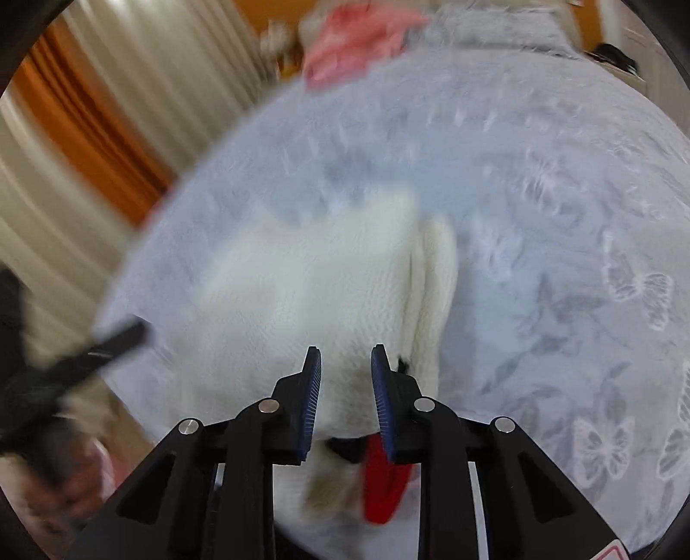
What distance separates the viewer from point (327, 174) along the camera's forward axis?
14.92 inches

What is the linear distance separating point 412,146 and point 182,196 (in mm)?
608

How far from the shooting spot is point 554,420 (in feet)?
0.420

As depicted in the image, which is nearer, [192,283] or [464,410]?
[464,410]

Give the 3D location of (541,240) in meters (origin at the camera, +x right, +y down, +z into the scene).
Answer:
(0.187, -0.048, 0.203)

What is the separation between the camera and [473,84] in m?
0.454

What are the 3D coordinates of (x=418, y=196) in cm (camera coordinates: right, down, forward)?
(8.3, -10.7, 28.5)

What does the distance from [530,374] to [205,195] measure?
0.647 m

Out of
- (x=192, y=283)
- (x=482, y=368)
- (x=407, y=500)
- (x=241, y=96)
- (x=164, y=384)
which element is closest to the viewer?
(x=407, y=500)

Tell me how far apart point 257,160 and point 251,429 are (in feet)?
1.908

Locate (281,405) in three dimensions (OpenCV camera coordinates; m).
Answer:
(-0.022, 0.038, 0.082)

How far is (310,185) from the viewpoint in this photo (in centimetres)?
37.6

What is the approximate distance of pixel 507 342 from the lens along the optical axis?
6.83 inches

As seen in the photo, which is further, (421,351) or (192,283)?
(192,283)

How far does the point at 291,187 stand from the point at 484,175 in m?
0.281

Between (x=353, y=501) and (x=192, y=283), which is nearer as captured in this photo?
(x=353, y=501)

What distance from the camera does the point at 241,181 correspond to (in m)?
0.482

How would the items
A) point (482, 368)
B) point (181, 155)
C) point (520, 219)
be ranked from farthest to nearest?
1. point (181, 155)
2. point (520, 219)
3. point (482, 368)

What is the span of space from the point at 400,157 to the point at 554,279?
0.865 ft

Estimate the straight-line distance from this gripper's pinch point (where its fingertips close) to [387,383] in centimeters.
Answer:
3.6

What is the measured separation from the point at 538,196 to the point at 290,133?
54.1 centimetres

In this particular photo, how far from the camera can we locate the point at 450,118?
372mm

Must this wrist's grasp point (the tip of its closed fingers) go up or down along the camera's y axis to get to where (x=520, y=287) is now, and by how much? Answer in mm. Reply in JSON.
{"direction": "up", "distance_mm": 38}

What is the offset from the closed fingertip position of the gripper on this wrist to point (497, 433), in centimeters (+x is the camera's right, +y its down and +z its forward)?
(4.7, 0.9, -6.3)

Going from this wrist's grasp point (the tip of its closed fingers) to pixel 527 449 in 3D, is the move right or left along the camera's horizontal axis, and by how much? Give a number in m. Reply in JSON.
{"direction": "right", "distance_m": 0.054}

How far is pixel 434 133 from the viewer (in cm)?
35.4

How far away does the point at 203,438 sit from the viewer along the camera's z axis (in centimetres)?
6.9
